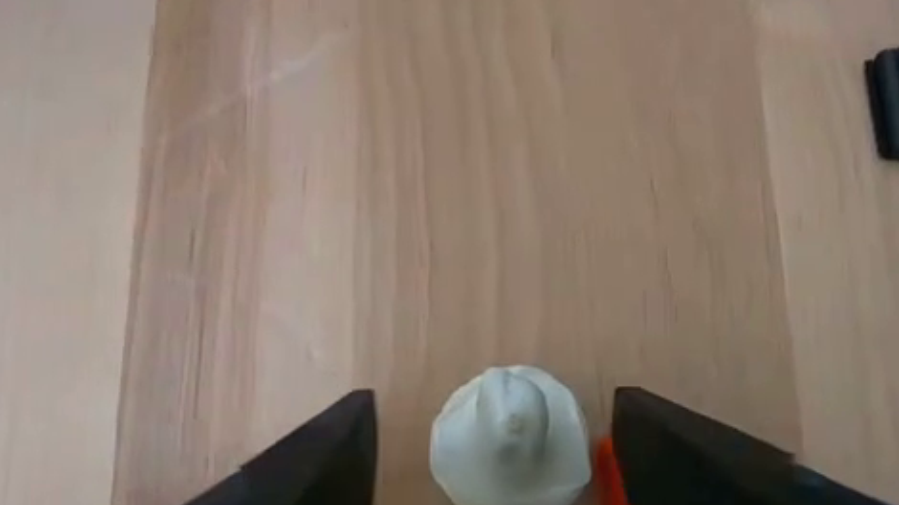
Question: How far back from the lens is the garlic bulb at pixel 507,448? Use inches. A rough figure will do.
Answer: ~4 inches

